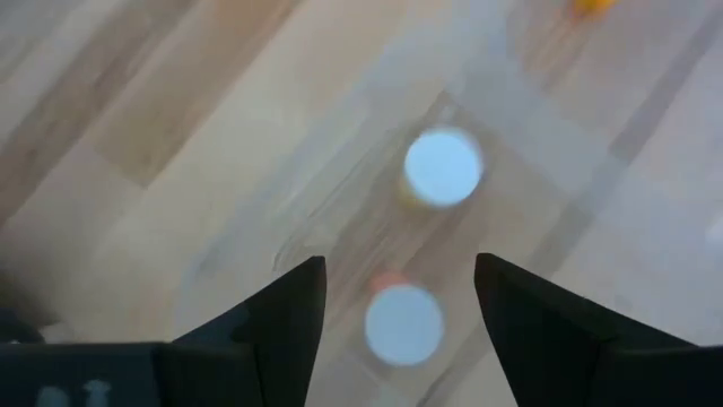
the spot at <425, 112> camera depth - 194 mm
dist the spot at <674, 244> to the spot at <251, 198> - 227 mm
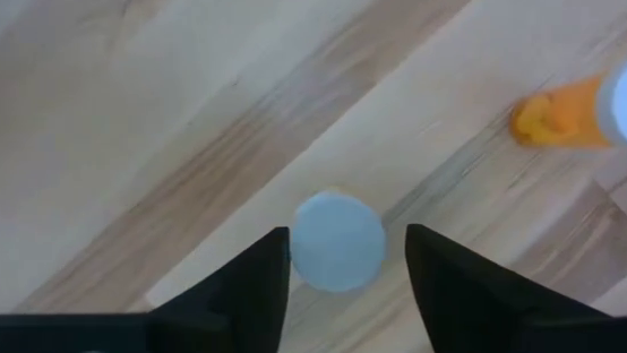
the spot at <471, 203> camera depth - 159 mm
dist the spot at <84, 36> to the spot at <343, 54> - 118 mm
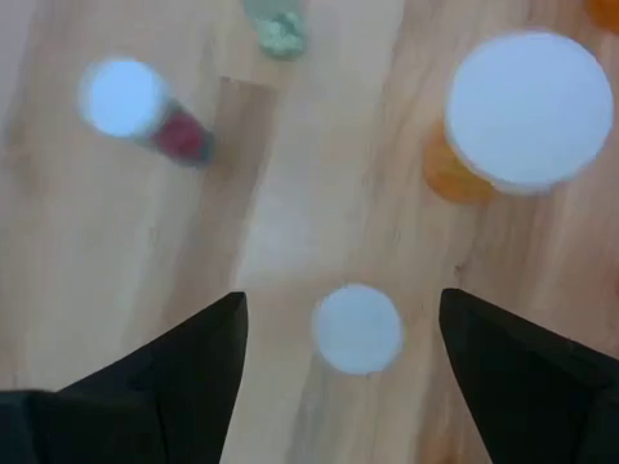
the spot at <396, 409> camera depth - 183 mm
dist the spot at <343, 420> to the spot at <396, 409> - 24 mm
